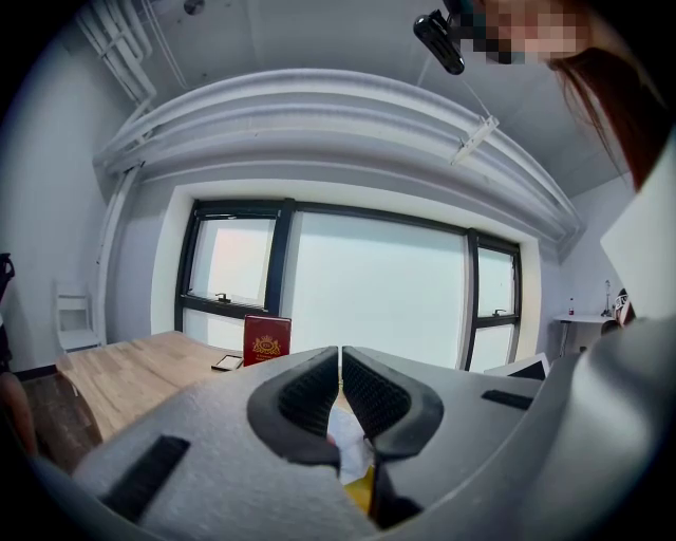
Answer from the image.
Going straight from the surface at <296, 274> to the surface at <414, 222> covers 1.036 m.
From where the picture was taken, the surface at <401, 353> is about 1.137 m away.
From the viewpoint of this photo, the surface at <369, 211> is 1.202 m away.
The estimated depth of the surface at <277, 295> from the camera is 1.060 m.
Between the surface at <283, 322> and the surface at <414, 222>, the lens is nearest to the surface at <283, 322>.
The range from the camera to the surface at <465, 238> is 1.266 m.
The direct distance between the surface at <401, 353> and the surface at <283, 322> works out to 1.044 m.
In camera coordinates, the surface at <296, 274> has a depth of 1.167 m.
